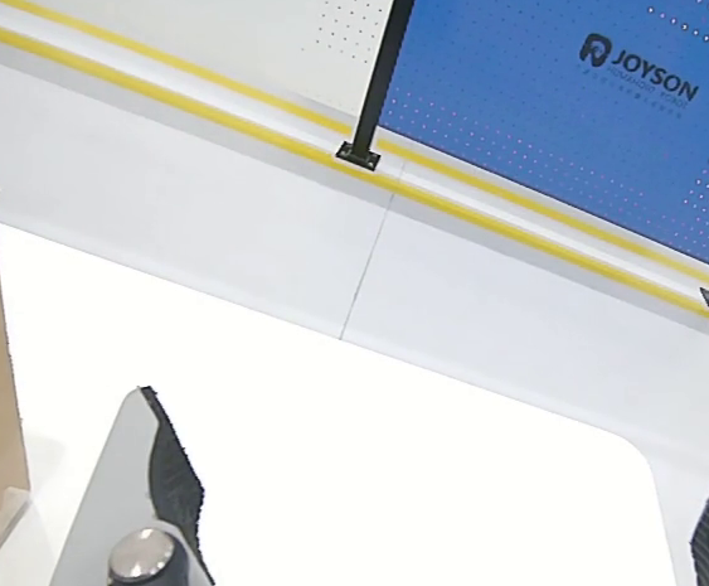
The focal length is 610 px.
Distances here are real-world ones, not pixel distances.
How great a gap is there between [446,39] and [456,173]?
1.492 feet

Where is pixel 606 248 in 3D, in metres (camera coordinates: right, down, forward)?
(0.899, -0.138, 2.124)

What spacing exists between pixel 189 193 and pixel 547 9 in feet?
3.774

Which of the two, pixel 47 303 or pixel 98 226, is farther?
pixel 98 226

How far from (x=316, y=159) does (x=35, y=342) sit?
5.558ft

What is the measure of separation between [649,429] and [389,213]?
976 millimetres

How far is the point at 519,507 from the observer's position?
36.3 centimetres

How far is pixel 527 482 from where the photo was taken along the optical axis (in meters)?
0.379

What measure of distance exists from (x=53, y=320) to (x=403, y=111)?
5.916 feet

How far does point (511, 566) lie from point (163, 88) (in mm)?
1948

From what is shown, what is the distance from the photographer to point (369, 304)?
1520mm

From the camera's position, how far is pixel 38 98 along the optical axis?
6.011 feet

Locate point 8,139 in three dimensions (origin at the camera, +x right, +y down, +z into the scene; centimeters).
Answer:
(-81.0, -35.0, 164.8)

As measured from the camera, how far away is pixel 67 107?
6.030 feet

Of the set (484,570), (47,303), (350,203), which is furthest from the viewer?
(350,203)

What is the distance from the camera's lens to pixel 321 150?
202.4cm

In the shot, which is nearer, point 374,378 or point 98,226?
point 374,378

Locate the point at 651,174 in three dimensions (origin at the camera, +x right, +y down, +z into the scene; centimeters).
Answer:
(100.2, -39.2, 197.4)

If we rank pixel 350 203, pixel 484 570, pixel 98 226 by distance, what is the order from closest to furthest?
pixel 484 570 → pixel 98 226 → pixel 350 203

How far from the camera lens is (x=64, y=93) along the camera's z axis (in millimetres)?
1892

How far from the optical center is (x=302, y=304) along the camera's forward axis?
1455mm

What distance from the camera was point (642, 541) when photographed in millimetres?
359
